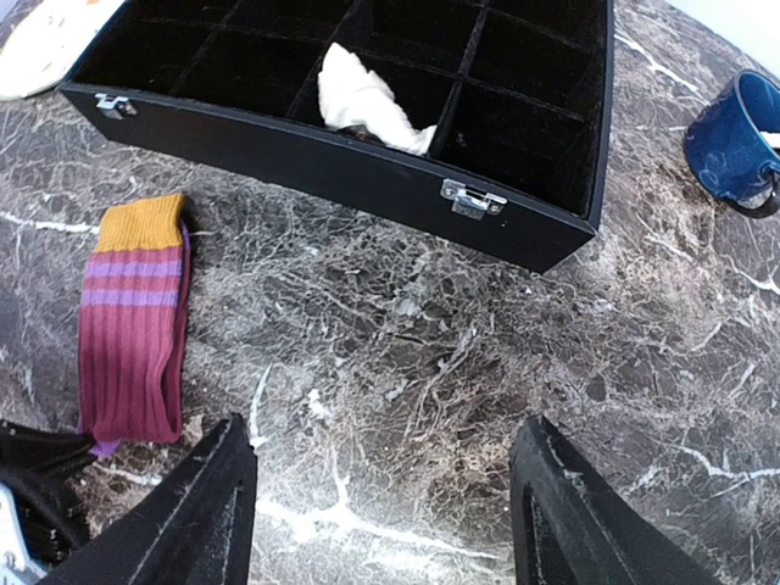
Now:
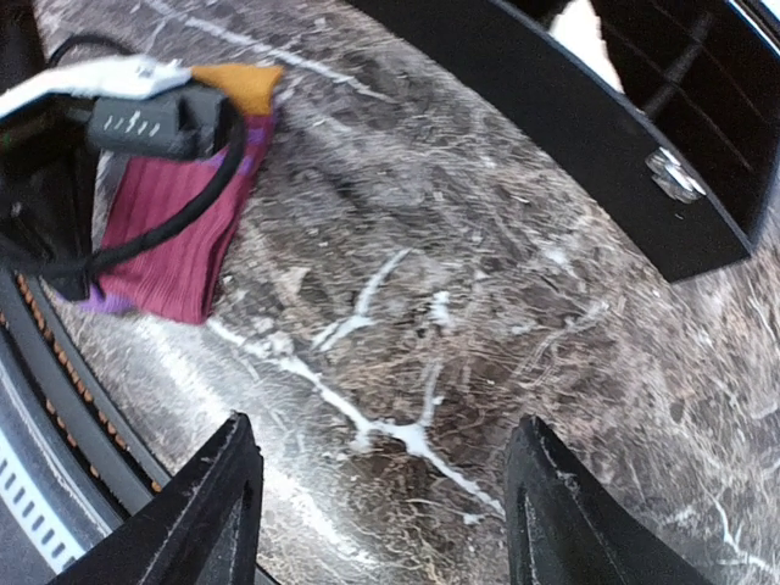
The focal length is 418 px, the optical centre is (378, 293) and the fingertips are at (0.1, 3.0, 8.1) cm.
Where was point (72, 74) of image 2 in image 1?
out of view
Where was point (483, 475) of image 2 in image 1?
[415, 525]
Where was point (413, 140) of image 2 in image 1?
[241, 263]
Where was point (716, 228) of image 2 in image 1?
[542, 222]
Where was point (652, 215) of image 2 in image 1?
[482, 229]
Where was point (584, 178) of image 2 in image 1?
[407, 218]
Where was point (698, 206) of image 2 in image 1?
[509, 212]
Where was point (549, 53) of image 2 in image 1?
[300, 139]
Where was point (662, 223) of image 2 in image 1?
[496, 232]
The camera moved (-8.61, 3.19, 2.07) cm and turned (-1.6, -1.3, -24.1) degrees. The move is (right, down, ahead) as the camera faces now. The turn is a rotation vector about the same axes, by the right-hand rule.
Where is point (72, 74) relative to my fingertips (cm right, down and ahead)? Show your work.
Match in image 1: out of view, so can't triangulate
Depth ≈ 10.9 cm
Right of the camera ≈ -11.1 cm
Down from the camera ≈ -7.9 cm
Offset = (right, down, depth) - fingertips = (-11.1, -7.9, 10.9) - (0.1, 3.0, 8.1) = (-11.2, -10.9, 2.8) cm
Between the fingers? no
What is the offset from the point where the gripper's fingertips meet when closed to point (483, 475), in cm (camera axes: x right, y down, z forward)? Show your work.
Match in image 1: (415, 525)
Lens distortion: too large to triangulate
Depth ≈ 20.5 cm
Right of the camera ≈ 5.6 cm
Down from the camera ≈ 9.8 cm
Offset = (right, down, depth) - fingertips = (5.6, 9.8, 20.5) - (0.1, 3.0, 8.1) = (5.5, 6.8, 12.4) cm
Between the fingers? no
